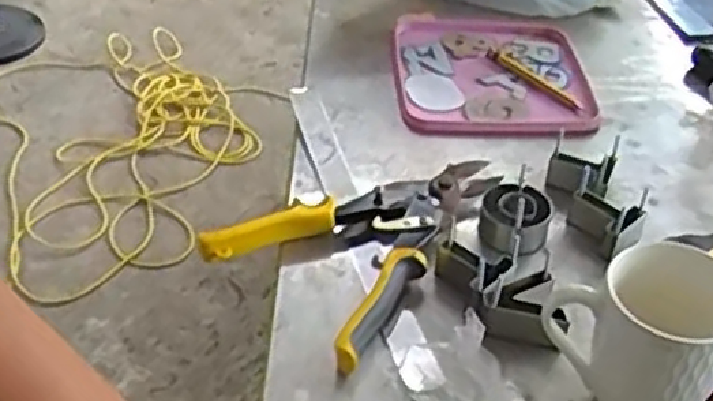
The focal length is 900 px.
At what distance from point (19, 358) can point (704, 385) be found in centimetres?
36.0

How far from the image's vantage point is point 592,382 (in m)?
0.553

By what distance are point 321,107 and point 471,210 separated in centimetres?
19.1

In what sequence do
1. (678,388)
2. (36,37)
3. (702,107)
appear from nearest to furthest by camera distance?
(678,388), (702,107), (36,37)

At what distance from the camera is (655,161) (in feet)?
2.597

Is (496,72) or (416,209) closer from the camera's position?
(416,209)

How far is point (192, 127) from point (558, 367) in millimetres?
1630

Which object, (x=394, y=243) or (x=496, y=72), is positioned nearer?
(x=394, y=243)

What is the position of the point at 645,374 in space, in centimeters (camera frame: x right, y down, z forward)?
(16.7, 10.1, 50.8)

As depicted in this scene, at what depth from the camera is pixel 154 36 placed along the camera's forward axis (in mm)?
2382

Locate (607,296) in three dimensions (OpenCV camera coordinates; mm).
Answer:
(146, 56, 511)

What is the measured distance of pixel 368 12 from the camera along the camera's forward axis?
3.270ft

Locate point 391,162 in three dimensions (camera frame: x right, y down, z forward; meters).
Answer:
(0.031, -0.033, 0.781)

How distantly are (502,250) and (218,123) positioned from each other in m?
1.524

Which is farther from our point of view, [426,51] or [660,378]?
[426,51]

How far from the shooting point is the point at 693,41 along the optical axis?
95.8 cm

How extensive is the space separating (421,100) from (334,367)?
355 millimetres

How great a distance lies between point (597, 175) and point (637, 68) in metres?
0.266

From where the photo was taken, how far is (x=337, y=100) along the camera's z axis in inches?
33.20

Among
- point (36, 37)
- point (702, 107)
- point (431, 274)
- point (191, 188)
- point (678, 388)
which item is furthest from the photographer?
point (36, 37)

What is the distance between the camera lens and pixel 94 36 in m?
2.429

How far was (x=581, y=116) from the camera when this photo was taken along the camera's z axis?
0.833m

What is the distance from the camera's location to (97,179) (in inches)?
78.30
